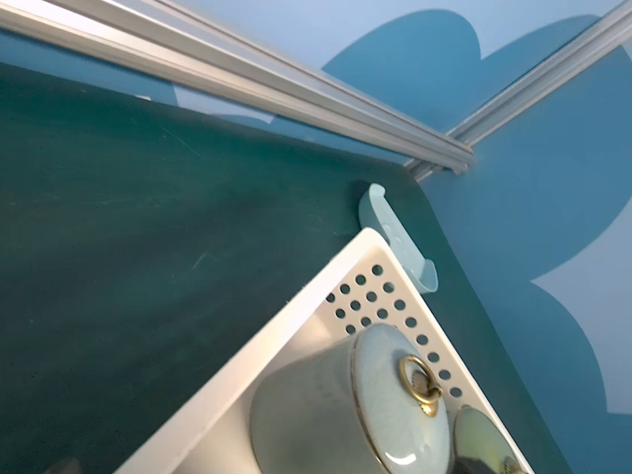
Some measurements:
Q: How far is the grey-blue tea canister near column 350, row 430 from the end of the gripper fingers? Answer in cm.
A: around 9.1 centimetres
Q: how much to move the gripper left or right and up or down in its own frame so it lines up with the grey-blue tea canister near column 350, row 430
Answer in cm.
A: 3.7 centimetres right, 6.0 centimetres down
